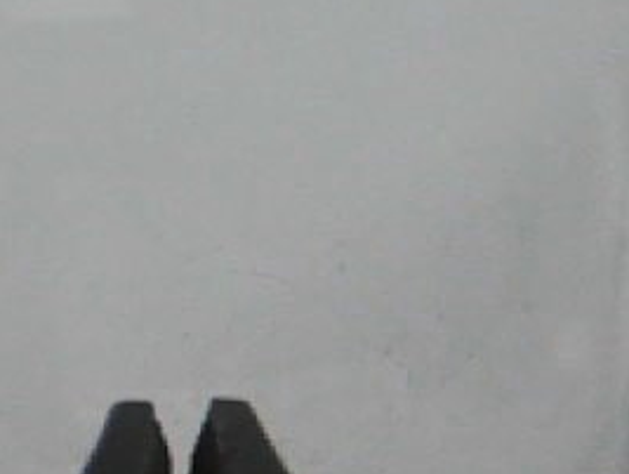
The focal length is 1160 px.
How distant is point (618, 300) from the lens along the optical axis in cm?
28.0

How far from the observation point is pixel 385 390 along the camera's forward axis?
243 millimetres

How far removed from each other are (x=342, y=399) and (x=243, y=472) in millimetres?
141

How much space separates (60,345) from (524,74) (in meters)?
0.11

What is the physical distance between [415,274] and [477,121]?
0.03 meters

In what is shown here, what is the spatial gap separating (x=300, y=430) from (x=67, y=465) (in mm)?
50

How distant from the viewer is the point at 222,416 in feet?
0.35

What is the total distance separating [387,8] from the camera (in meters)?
0.22

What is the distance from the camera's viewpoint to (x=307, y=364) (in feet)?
0.75

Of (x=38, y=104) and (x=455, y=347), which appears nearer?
(x=38, y=104)

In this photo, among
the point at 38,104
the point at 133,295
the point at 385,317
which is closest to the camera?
the point at 38,104

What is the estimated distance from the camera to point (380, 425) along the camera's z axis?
245mm

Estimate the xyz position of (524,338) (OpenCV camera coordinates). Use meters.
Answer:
(0.045, 0.022, 0.265)

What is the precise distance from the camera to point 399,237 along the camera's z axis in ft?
0.77

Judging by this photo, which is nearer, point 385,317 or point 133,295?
point 133,295

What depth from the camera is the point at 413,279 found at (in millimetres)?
240

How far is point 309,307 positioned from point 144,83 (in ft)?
0.19

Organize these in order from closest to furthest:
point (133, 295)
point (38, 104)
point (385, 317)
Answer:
point (38, 104) → point (133, 295) → point (385, 317)

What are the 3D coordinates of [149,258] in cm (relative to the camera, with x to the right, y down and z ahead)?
(-2.9, 0.4, 20.1)

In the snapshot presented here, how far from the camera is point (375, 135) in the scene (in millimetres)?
224

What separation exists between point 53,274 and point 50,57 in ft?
0.12

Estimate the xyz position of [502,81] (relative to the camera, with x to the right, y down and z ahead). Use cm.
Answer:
(3.8, -3.2, 24.0)
